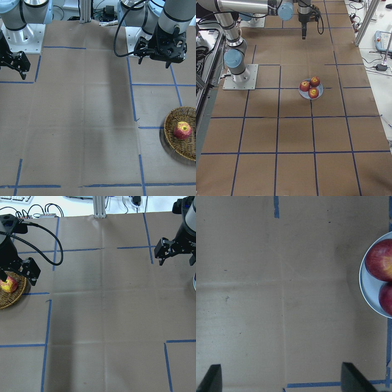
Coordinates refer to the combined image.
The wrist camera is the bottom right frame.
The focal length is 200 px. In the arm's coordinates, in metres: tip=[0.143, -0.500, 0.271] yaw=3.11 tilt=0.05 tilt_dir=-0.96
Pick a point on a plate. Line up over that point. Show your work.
Plate: at (365, 285)
Where the gripper would land: (275, 317)
Gap right in the image ~ 0.189 m
Gap up in the image ~ 0.067 m
Image right, in the arm's axes = (cos(yaw), sin(yaw)) = (cos(3.11), sin(3.11)) = (-1.000, 0.032)
Image up, in the arm's axes = (-sin(yaw), cos(yaw)) = (-0.032, -1.000)
Move = gap right * image right + gap up * image up = 0.189 * (-1.000, 0.032) + 0.067 * (-0.032, -1.000) = (-0.191, -0.061) m
Target = tip + move = (0.143, -0.500) + (-0.191, -0.061) = (-0.048, -0.561) m
Length of the move = sqrt((-0.191)**2 + (-0.061)**2) = 0.201 m
Lined up before moving (within 0.02 m)? 0.201 >= 0.02, so no
